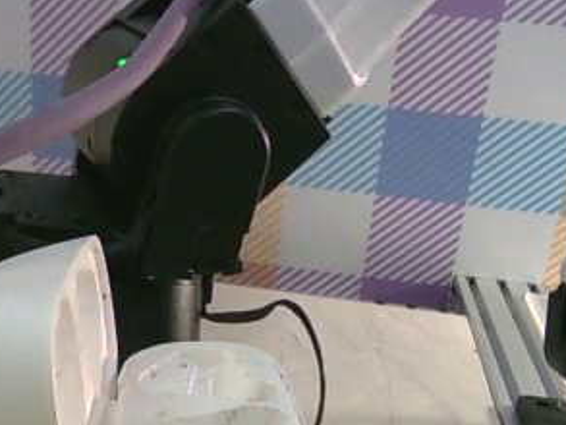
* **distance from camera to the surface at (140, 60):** 20.6 cm
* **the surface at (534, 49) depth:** 70.7 cm
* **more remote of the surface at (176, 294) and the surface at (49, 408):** the surface at (176, 294)
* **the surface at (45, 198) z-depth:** 24.1 cm
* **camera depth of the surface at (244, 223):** 23.2 cm
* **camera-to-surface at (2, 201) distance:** 22.7 cm
